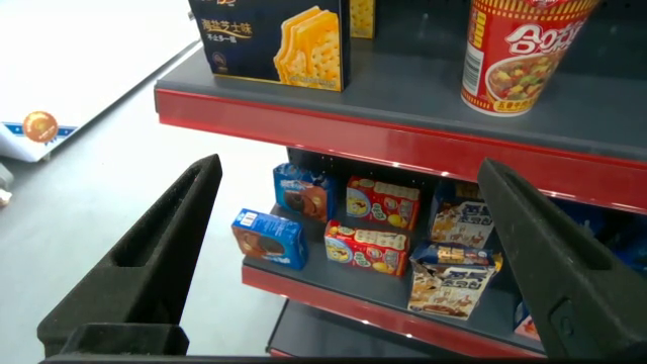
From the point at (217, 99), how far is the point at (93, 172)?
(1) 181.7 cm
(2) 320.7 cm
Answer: (1)
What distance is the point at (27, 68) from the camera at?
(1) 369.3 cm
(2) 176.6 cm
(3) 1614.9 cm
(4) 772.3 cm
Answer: (2)
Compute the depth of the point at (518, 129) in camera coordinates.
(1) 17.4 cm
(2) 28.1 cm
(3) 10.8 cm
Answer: (2)
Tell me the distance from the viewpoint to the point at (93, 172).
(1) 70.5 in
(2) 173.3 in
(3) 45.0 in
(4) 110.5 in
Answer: (1)
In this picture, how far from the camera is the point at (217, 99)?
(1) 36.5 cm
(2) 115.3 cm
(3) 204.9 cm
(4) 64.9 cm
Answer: (1)
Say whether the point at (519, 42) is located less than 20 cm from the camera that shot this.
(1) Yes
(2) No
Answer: (2)
